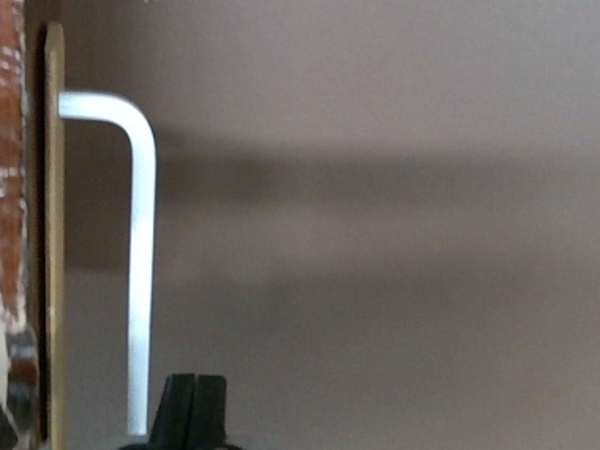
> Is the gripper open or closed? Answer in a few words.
It looks closed.
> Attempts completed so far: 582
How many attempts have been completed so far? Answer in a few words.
582 attempts
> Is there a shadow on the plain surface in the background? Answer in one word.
Yes
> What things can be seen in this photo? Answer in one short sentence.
A bent silvery-white bar, a thin tan strip, a worn reddish-brown edge, black gripper fingers and a plain greyish-brown surface.
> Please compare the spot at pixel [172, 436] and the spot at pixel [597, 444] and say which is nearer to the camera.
The spot at pixel [172, 436].
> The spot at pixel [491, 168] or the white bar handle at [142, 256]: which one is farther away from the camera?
The spot at pixel [491, 168].
